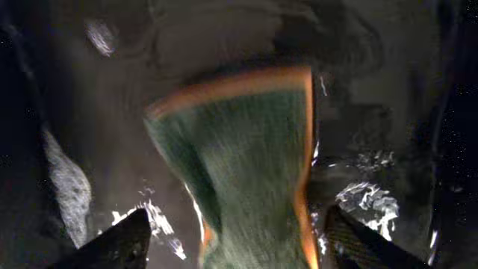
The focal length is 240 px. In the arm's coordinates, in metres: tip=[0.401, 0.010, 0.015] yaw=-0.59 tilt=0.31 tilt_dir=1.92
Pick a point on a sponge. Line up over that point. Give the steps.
Sponge: at (246, 172)
Going straight down, the gripper lands at: (236, 221)
Gap right in the image: about 0.005 m
Gap up in the image: about 0.024 m
Image right, in the arm's axes = (cos(yaw), sin(yaw)) = (cos(-0.59), sin(-0.59)) = (0.831, -0.556)
Image up, in the arm's axes = (-sin(yaw), cos(yaw)) = (0.556, 0.831)
Move = gap right * image right + gap up * image up = 0.005 * (0.831, -0.556) + 0.024 * (0.556, 0.831) = (0.017, 0.017) m
Goal = tip + move = (0.401, 0.010) + (0.017, 0.017) = (0.418, 0.027) m
Distance to move = sqrt(0.017^2 + 0.017^2) = 0.024 m
Already lined up (within 0.02 m)? 0.024 >= 0.02, so no
